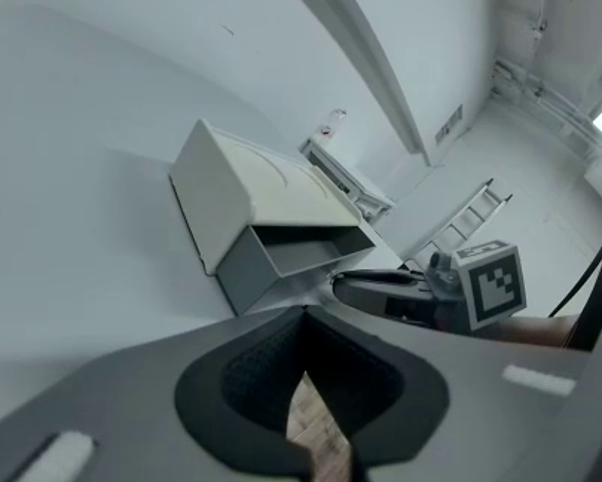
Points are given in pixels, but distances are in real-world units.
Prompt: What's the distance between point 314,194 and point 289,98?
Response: distance from point 314,194 to point 289,98 is roughly 111.0cm

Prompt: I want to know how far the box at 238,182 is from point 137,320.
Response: In the real scene, the box at 238,182 and point 137,320 are separated by 11.7cm, point to point.

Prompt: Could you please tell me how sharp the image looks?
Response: Somewhat soft and slightly blurry.

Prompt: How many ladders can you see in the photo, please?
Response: There is one ladder visible.

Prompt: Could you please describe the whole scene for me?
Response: A white box-like unit with an open grey drawer sits on a pale surface, and a gripper device carrying a black-and-white patterned marker is beside the drawer. Dark gripper jaws fill the foreground at the bottom. In the background of the tilted view are white walls, a ladder and pipes near the ceiling.

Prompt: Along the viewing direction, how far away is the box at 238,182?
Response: The box at 238,182 appears at a camera distance of 15.8cm.

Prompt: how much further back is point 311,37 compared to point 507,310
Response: From the camera, point 311,37 is more distant than point 507,310 by 70.0cm.

